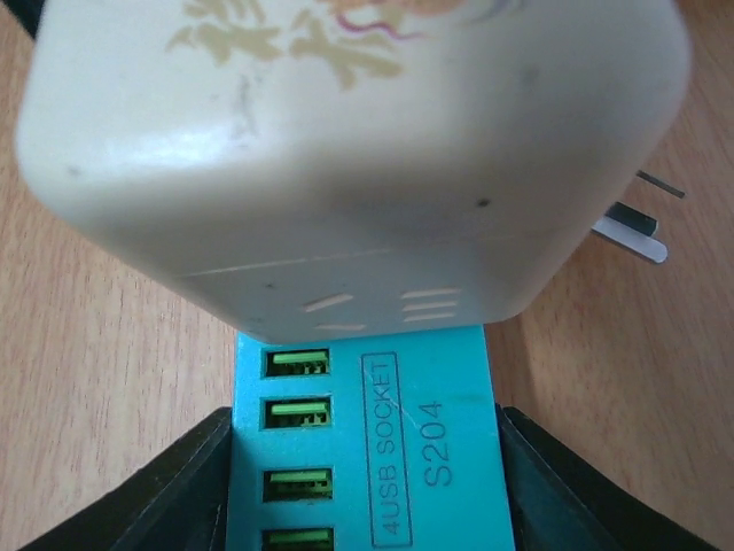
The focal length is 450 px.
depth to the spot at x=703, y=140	133 mm
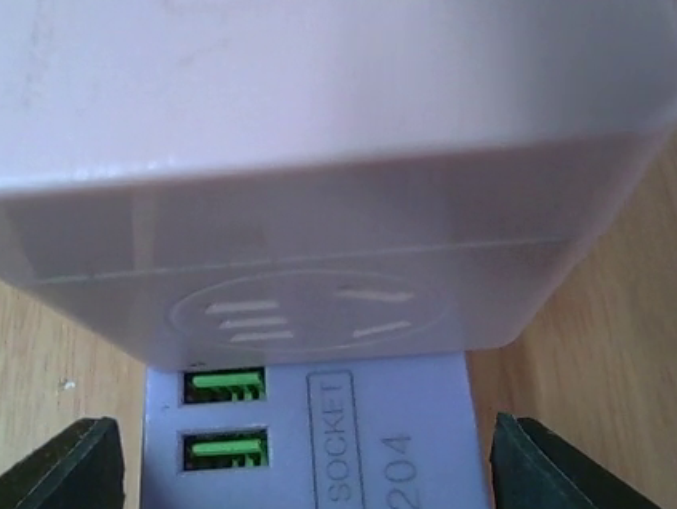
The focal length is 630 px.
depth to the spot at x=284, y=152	40 mm
